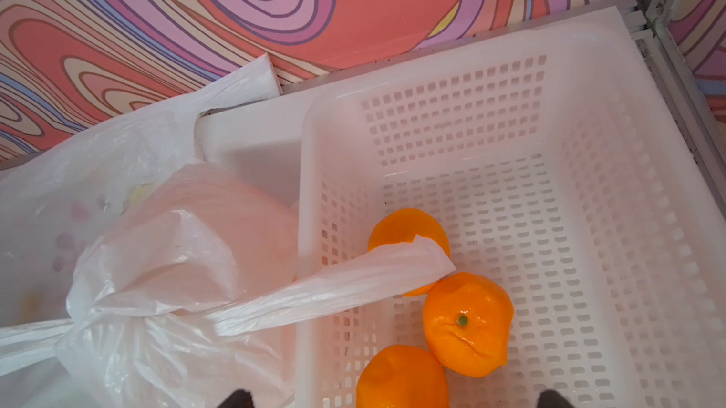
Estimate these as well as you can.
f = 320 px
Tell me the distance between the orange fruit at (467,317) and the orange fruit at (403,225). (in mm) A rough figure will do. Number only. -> 91
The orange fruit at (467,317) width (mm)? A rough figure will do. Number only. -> 66
